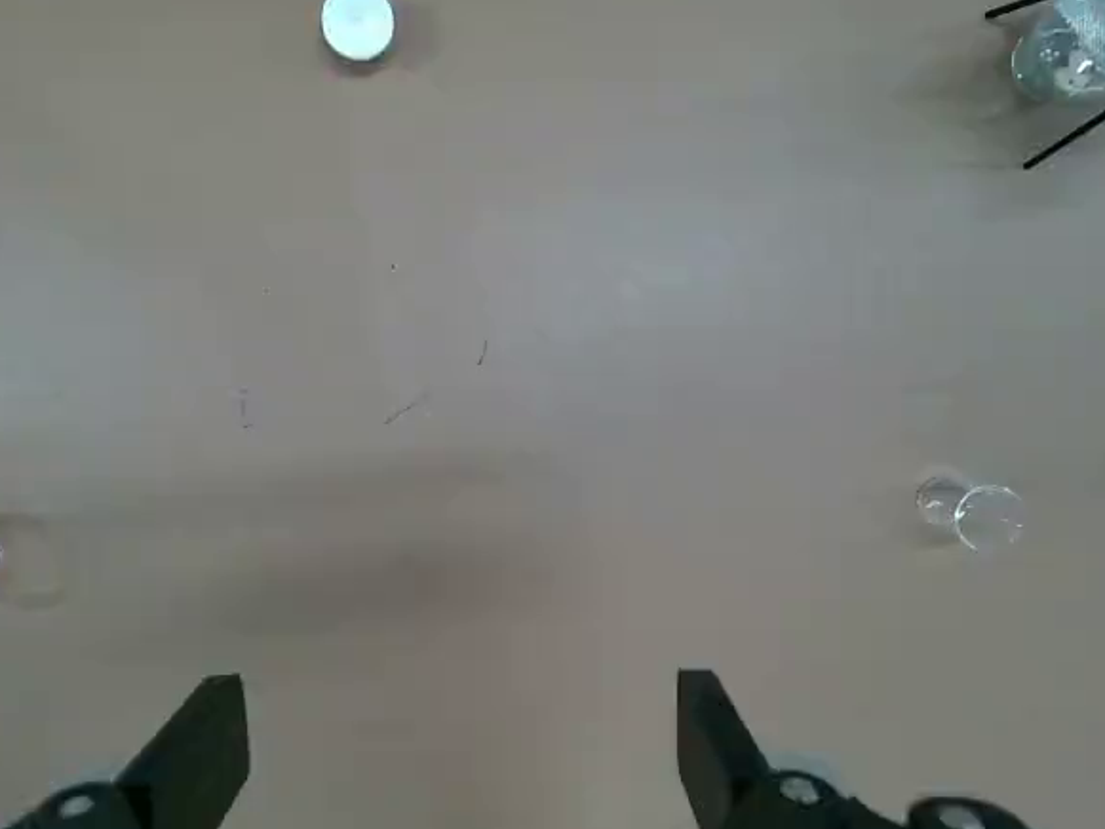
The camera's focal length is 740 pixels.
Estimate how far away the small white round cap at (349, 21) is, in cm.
53.9
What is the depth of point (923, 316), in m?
0.577
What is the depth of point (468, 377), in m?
0.588
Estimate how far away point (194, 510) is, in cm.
60.3
